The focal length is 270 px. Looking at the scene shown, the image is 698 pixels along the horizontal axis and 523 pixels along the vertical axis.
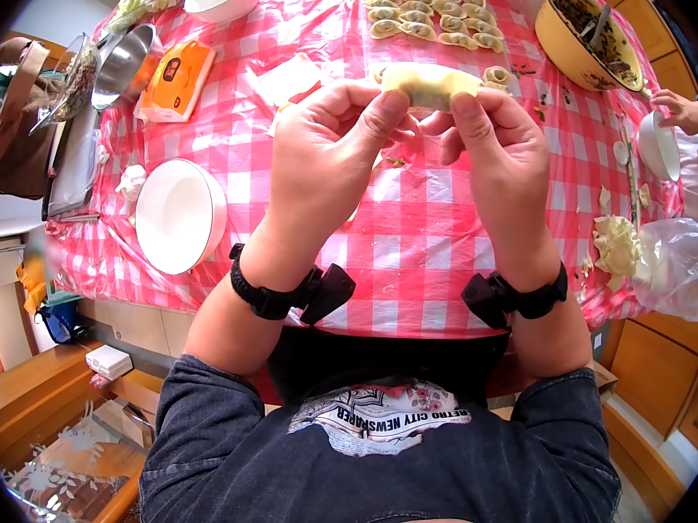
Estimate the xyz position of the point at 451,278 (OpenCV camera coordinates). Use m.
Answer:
(0.118, 0.019, 0.294)

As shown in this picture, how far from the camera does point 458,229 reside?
0.925 ft

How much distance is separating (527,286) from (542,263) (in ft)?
0.095

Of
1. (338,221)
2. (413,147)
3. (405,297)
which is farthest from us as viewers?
(405,297)

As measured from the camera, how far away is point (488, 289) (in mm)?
224

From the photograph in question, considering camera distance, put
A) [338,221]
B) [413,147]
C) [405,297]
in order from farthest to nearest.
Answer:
[405,297], [413,147], [338,221]

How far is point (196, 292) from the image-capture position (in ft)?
1.063

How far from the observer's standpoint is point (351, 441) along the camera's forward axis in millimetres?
237

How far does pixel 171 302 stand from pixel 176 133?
24.5cm

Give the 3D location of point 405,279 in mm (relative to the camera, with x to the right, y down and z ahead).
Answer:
(64, 21, 301)

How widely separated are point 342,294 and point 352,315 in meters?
0.081

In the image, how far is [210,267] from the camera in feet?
1.042

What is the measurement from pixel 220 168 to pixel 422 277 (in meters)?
0.277

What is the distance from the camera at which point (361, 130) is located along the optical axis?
152 mm

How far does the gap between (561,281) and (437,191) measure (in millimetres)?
164

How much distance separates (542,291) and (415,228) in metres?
0.154

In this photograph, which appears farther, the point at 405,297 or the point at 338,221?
the point at 405,297

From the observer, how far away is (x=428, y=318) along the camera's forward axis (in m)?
0.306

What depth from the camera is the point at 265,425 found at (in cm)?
24.8

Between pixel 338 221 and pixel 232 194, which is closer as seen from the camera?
pixel 338 221

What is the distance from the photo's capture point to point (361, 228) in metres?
0.292

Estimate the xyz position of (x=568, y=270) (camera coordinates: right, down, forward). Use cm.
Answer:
(30.5, 1.3, 28.0)
